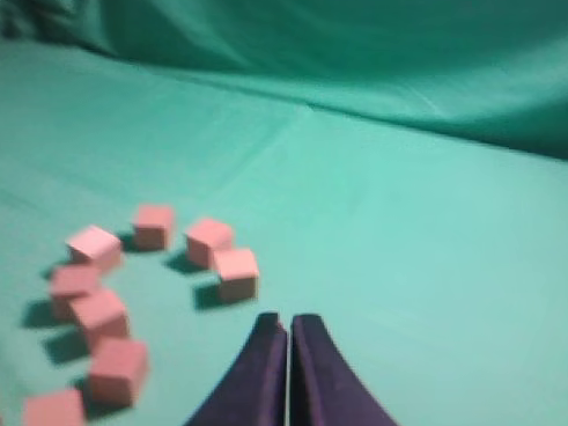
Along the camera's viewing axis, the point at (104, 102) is 75.6 cm out.
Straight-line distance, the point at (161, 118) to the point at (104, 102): 9.7 cm.
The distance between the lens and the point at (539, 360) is 40.9 cm.
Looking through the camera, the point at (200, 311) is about 43.9 cm away.
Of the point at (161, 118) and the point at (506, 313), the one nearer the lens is the point at (506, 313).
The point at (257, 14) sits 76.8 cm from the camera.
